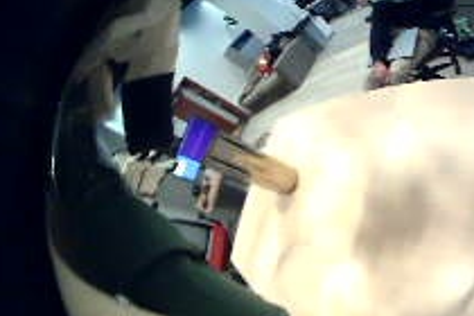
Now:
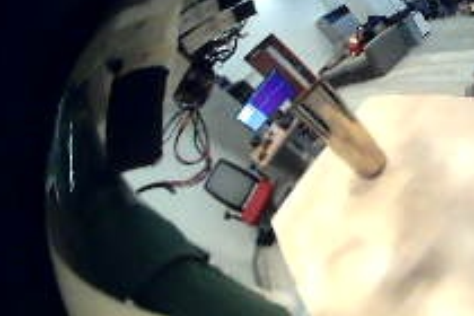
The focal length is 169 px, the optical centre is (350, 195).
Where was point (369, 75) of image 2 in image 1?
[285, 91]
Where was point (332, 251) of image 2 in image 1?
[283, 264]
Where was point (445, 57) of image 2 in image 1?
[350, 53]
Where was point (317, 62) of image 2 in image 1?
[234, 91]
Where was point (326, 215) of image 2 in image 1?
[269, 236]
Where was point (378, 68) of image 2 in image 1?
[292, 82]
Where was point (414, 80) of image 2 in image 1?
[325, 84]
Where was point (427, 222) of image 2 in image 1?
[338, 212]
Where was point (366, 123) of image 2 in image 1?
[280, 145]
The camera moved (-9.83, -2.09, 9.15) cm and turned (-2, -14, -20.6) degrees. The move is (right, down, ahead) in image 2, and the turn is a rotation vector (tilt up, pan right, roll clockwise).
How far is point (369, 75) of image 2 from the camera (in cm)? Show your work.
Match in image 1: (285, 91)
Lens distortion: too large to triangulate
Estimated depth ≈ 270.8 cm
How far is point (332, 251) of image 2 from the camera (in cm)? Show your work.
Match in image 1: (283, 264)
Lens distortion: too large to triangulate
Estimated depth ≈ 44.2 cm
